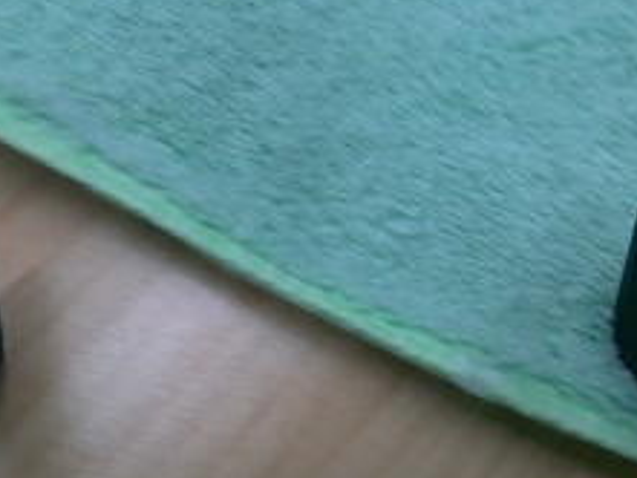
- How far is the surface at (125, 447) from the cloth at (462, 76)? Give it in inches. Reply in plain English.
- Best guess: 3.1 in.
- How far is it from the surface at (404, 372) over to the surface at (569, 21)? Give it in inches. Reply in plain English.
- Approximately 2.6 in.
- Guess how far the cloth at (462, 76) is from the lens. Give it in inches. Reply in plain English.
- About 4.1 in.
